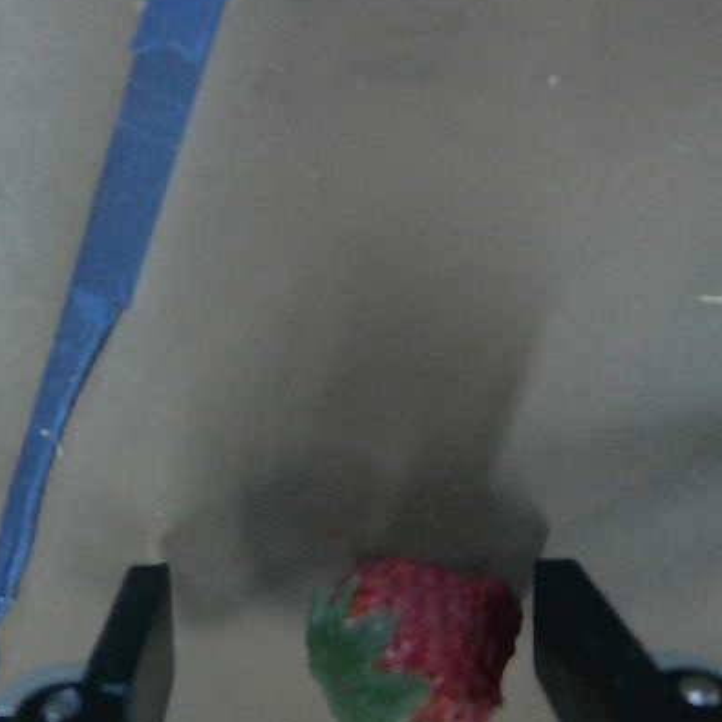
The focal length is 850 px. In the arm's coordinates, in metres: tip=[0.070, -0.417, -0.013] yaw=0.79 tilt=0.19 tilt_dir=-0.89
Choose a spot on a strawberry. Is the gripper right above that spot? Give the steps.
Strawberry: pixel (412, 642)
Where the gripper would land: (350, 602)
Offset right in the image: about 0.009 m
Offset up in the image: about 0.013 m (measured parallel to the ground, though from here the point appears below the landing spot)
Image right, in the arm's axes = (cos(yaw), sin(yaw)) = (cos(0.79), sin(0.79)) = (0.704, 0.710)
Image up, in the arm's axes = (-sin(yaw), cos(yaw)) = (-0.710, 0.704)
Move = offset right * image right + offset up * image up = 0.009 * (0.704, 0.710) + 0.013 * (-0.710, 0.704) = (-0.003, 0.016) m
Target = tip + move = (0.070, -0.417) + (-0.003, 0.016) = (0.067, -0.401) m
Distance to move = sqrt((-0.003)^2 + 0.016^2) = 0.016 m
Lined up (within 0.02 m)? 0.016 < 0.02, so yes
